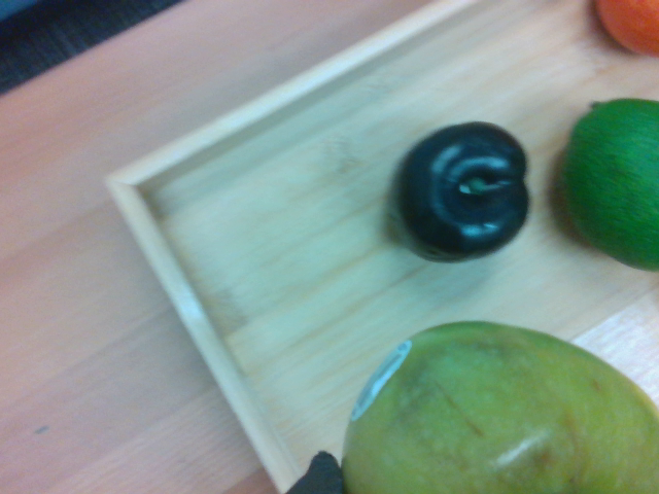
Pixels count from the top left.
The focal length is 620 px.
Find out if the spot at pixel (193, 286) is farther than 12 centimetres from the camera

Yes.

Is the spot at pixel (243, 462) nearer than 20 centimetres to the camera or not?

No.

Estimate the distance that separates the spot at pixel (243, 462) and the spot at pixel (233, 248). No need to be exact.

10 centimetres.

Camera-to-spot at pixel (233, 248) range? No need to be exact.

30 centimetres.

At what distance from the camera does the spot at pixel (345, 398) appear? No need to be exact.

30 centimetres.

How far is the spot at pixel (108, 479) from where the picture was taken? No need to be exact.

28 centimetres.

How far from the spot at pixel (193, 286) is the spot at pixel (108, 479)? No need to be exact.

9 centimetres.

